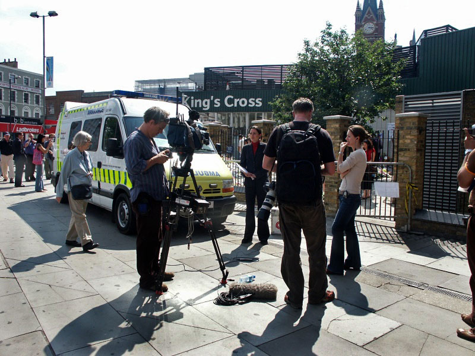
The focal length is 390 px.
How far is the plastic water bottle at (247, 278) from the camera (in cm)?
464.5
